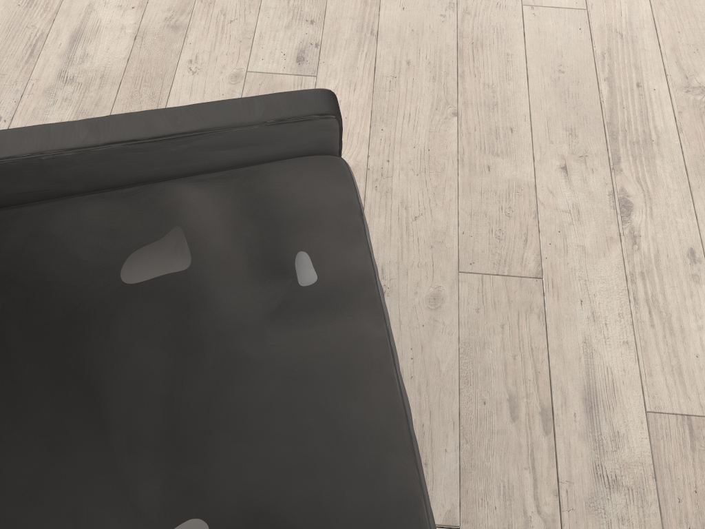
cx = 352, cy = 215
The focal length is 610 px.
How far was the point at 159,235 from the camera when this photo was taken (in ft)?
3.39

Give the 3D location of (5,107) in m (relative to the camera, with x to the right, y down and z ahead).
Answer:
(-1.03, -0.32, 1.80)

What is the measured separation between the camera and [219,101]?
108 cm

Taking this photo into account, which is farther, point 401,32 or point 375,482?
point 401,32

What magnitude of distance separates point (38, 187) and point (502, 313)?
1.08m

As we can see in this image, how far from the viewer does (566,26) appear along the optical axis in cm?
199

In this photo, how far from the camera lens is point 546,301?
154 cm

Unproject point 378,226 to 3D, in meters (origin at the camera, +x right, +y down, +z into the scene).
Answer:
(0.07, 0.03, 1.63)

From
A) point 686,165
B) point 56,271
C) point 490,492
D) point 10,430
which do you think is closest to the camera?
point 10,430

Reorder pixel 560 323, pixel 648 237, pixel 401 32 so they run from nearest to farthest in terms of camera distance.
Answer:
pixel 560 323
pixel 648 237
pixel 401 32

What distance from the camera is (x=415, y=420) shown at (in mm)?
1399

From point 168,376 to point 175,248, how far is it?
212mm

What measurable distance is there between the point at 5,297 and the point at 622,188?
1.51m

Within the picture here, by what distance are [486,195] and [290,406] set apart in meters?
0.97

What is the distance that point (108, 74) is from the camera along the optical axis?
1863 millimetres

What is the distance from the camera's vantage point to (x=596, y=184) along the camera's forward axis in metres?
1.71

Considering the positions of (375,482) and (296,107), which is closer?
(375,482)

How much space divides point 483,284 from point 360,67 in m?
0.79

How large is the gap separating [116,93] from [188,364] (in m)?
1.17

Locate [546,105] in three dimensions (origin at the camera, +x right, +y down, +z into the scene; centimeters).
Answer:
(59, -33, 184)

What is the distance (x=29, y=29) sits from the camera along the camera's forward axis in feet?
6.38

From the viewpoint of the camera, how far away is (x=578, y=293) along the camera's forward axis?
1.55 metres
